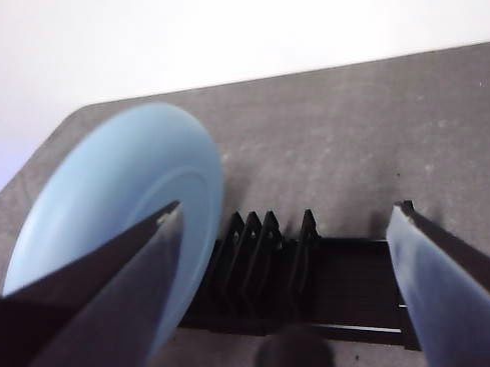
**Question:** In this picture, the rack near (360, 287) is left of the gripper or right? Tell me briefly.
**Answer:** With respect to the fingers, the rack near (360, 287) is located on the right.

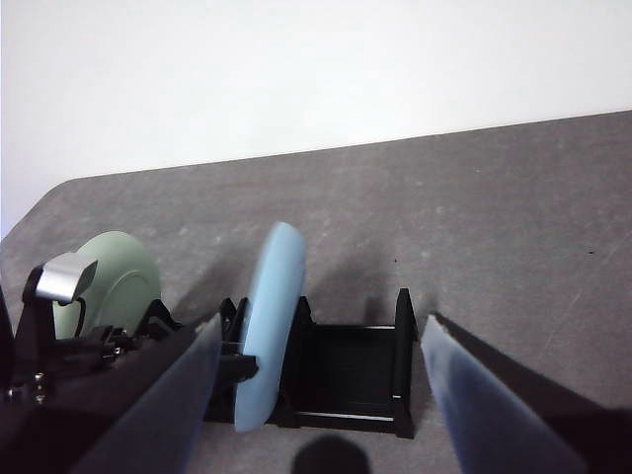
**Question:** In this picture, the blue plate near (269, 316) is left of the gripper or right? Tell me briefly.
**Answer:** With respect to the fingers, the blue plate near (269, 316) is located on the left.

